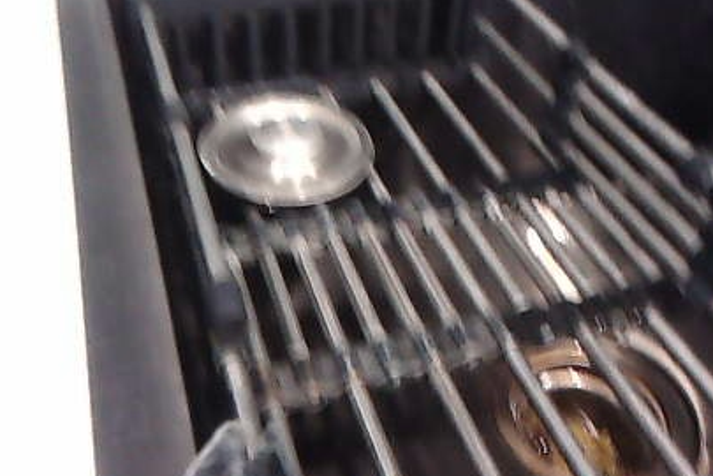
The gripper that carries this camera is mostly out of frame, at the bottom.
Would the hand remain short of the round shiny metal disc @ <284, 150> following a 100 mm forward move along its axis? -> yep
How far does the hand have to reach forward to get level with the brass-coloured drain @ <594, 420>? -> 264 mm
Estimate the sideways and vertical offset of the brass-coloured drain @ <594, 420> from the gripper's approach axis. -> right by 160 mm, then down by 288 mm
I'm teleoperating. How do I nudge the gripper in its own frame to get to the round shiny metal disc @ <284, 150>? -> left by 15 mm, then down by 113 mm, then forward by 270 mm
